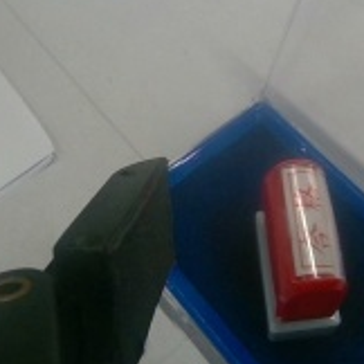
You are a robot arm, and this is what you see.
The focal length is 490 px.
Query: Please verify whether the lens is less than 9.8 cm from the red stamp at (304, 237). Reply YES or NO.
Result: NO
Query: Can you tell how far the spot at pixel (194, 72) is from the camera?
Result: 25 cm
Query: distance from camera to the spot at pixel (336, 194)?
Result: 19 cm
Query: How far does the camera sit from the spot at pixel (46, 176)?
Result: 23 cm
Query: The spot at pixel (95, 178) from the spot at pixel (194, 72), distance?
Result: 7 cm
Query: I need to know: is the spot at pixel (16, 228) over 40 cm from the camera? Reply YES or NO.
Result: NO
